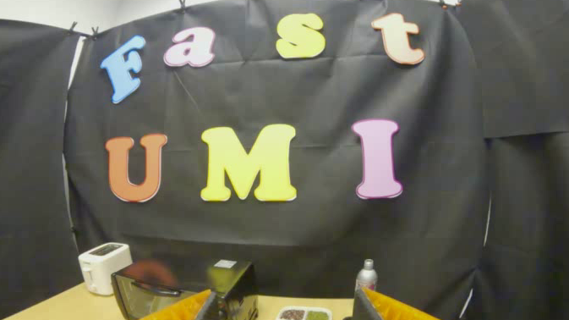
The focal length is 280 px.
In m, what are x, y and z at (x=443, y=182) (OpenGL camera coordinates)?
(0.574, -0.076, -0.854)

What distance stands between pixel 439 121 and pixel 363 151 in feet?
1.108

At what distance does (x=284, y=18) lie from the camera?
110.3 cm

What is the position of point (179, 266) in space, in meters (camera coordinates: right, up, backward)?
(-0.293, -0.327, -0.656)

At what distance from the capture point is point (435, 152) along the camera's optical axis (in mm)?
875

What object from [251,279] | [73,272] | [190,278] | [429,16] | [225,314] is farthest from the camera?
[429,16]

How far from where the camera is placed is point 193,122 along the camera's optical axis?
40.71 inches

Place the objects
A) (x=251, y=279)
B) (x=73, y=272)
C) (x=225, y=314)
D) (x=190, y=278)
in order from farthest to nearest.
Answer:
(x=73, y=272)
(x=251, y=279)
(x=190, y=278)
(x=225, y=314)

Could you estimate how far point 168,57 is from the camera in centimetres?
109.4

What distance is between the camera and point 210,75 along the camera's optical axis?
1066 mm

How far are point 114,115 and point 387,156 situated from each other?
3.896 ft

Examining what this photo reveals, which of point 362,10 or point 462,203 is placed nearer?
point 462,203

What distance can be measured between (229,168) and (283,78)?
0.452 meters

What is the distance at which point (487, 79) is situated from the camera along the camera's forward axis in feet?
2.647

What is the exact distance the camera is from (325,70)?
40.26 inches

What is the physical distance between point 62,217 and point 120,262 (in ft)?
1.224

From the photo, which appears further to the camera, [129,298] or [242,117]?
[242,117]

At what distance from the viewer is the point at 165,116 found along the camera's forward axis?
104.5 cm

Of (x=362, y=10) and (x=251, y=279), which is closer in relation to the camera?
(x=251, y=279)

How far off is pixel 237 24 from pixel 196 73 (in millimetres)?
333

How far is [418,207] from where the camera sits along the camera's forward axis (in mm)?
857

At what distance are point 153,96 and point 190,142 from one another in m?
0.322

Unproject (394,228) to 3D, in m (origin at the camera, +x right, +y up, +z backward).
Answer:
(0.386, -0.261, -0.861)
